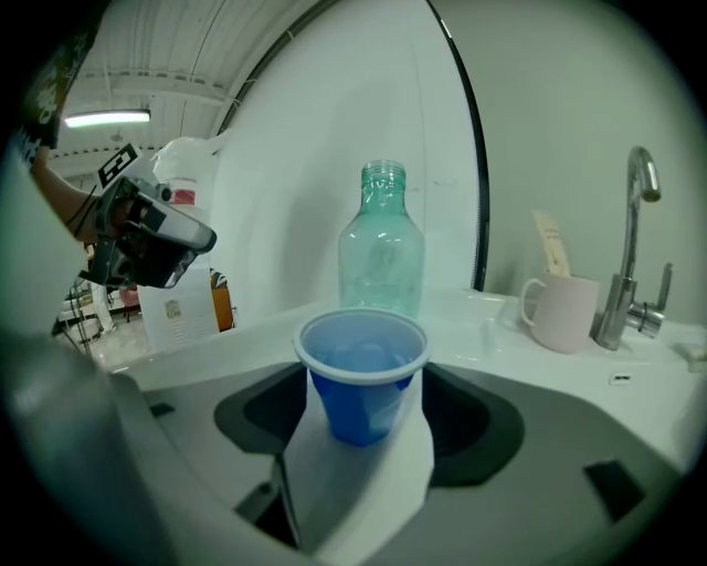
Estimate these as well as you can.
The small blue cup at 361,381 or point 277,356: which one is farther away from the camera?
Point 277,356
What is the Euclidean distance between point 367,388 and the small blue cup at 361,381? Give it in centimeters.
0.7 cm
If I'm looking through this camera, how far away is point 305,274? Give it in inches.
21.3 in
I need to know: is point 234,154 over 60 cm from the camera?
Yes
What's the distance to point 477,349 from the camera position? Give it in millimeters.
177 mm
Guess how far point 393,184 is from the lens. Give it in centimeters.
20.1 cm
